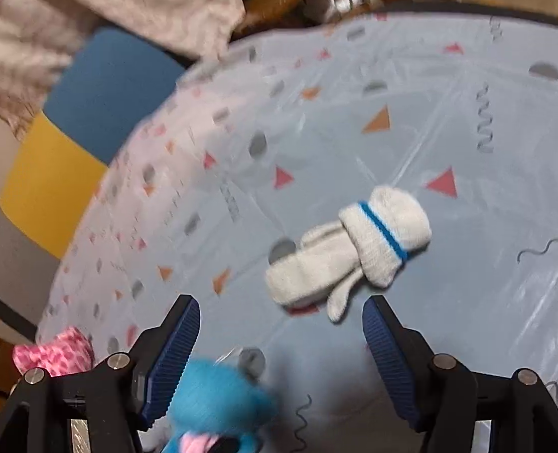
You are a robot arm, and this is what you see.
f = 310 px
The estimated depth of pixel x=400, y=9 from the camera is 34.1 cm.
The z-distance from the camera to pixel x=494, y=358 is 13.2 cm.
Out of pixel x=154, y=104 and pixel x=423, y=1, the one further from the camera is pixel x=154, y=104.
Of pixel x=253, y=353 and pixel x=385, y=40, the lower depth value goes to pixel x=253, y=353.
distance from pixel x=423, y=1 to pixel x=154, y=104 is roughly 75.9 cm
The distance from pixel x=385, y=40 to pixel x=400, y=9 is 9.4 cm.
